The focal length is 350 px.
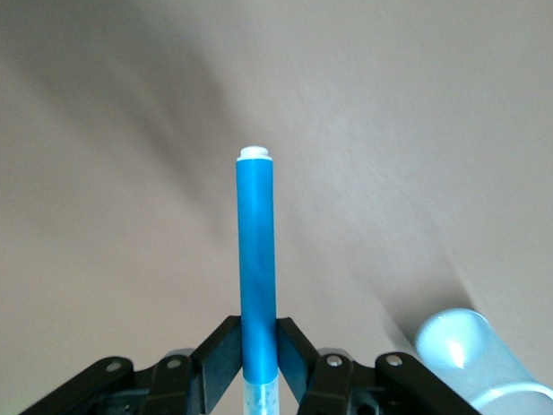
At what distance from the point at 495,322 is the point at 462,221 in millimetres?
131

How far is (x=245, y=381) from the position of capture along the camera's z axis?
14.8cm

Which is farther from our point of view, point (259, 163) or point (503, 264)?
point (503, 264)

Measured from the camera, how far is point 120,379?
0.343ft

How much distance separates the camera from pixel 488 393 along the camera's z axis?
10.79 inches

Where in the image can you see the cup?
(482, 360)

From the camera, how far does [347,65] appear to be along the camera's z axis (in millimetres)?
258

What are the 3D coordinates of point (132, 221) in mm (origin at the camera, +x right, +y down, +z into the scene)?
(-123, 12, 297)

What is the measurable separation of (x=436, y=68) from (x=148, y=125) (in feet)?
0.741

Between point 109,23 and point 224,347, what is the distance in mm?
232

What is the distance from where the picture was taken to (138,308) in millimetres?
331

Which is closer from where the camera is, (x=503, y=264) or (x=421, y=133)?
(x=421, y=133)

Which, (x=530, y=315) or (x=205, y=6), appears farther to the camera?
(x=530, y=315)

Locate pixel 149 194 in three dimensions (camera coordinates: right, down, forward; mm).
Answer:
(-105, -10, 289)

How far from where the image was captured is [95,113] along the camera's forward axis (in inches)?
10.34

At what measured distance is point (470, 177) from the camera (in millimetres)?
295

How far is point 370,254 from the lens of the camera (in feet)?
1.049

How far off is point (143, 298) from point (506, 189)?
0.345 m

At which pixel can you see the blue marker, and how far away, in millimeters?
(258, 268), 143 millimeters
